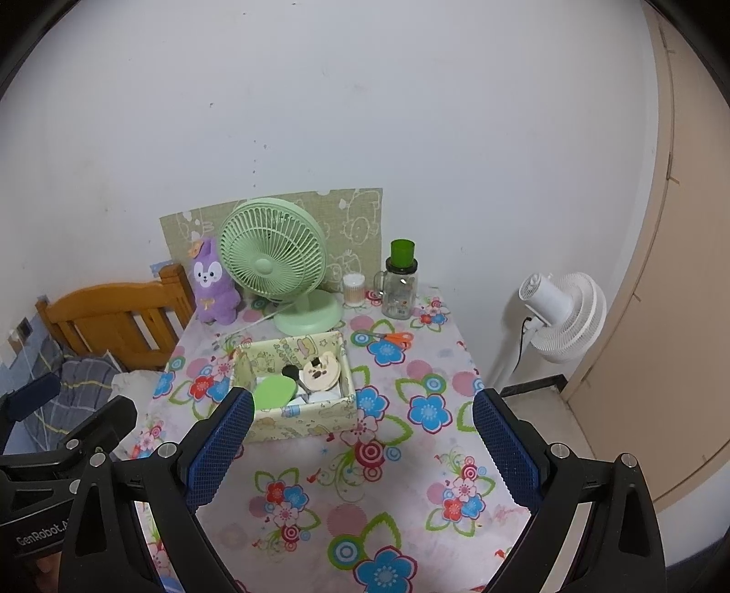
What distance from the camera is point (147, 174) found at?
0.500m

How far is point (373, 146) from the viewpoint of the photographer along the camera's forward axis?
1.828ft

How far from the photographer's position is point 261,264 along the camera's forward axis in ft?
1.545

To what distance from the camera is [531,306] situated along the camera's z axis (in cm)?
69.3

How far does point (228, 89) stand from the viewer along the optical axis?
1.385 ft

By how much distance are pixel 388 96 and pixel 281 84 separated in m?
0.238

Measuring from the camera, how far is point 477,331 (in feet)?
3.089

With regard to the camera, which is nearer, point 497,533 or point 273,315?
point 497,533

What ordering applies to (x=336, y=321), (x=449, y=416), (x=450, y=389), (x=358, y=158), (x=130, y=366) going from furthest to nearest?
(x=130, y=366)
(x=336, y=321)
(x=358, y=158)
(x=450, y=389)
(x=449, y=416)

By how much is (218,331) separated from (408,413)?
0.505 m

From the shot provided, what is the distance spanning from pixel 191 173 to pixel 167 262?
0.281 m

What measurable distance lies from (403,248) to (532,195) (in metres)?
0.446

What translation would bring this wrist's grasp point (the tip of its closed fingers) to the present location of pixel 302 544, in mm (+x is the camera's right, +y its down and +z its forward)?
(-88, 292, 161)

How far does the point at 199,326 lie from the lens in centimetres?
67.1

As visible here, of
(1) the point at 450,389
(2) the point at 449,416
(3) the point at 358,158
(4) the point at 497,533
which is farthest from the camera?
(3) the point at 358,158

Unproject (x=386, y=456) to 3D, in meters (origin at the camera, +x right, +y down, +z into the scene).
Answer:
(0.037, 0.232, 0.410)

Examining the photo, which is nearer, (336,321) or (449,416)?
(449,416)

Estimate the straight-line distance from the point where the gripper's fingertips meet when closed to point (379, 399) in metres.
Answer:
0.392

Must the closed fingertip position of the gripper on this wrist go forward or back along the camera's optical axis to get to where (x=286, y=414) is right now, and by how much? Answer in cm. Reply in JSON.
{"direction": "forward", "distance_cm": 24.8}

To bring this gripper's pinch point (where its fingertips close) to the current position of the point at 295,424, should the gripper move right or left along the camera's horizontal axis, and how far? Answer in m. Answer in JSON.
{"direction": "left", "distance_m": 0.105}

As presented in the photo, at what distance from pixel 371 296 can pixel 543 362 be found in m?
0.998

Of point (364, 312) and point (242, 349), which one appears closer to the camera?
point (242, 349)

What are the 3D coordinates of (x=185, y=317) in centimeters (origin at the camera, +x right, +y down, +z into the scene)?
(-53.9, 1.4, 73.3)

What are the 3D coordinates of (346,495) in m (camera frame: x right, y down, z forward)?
(-0.025, 0.275, 0.357)

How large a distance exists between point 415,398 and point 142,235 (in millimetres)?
827

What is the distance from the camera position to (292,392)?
453 millimetres

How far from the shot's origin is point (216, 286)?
24.69 inches
